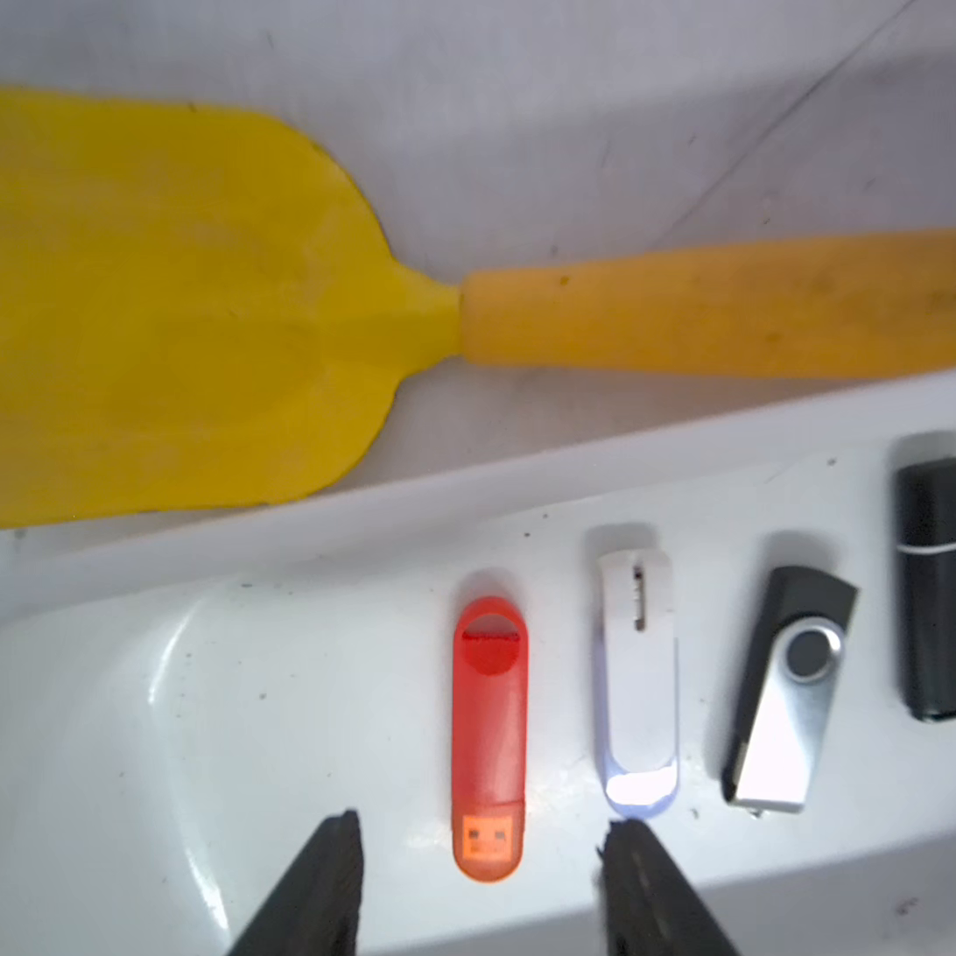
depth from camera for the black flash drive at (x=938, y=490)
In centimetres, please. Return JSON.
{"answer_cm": 12.9}
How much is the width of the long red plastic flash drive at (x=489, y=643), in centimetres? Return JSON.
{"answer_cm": 1.7}
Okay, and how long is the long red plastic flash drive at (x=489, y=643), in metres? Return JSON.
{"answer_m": 0.065}
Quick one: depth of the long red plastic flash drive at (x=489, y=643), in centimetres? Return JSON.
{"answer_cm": 13.3}
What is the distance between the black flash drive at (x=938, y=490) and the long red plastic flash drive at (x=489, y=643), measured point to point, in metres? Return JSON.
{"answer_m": 0.103}
